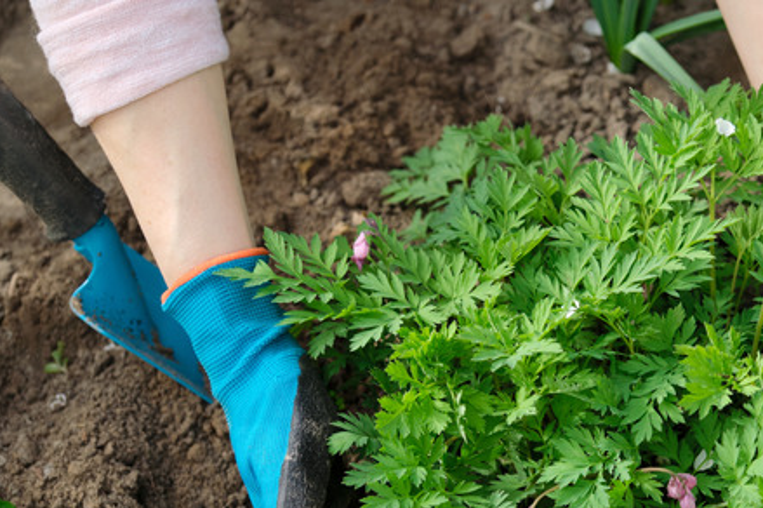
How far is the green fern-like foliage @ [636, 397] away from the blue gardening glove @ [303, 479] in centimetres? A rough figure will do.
16 cm.
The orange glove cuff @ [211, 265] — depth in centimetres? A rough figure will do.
82 cm.
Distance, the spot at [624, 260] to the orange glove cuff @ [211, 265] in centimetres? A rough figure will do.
22 cm.
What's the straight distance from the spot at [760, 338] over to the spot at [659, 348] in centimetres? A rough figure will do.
5 cm.
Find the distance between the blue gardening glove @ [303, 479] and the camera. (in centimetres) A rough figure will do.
77 cm.
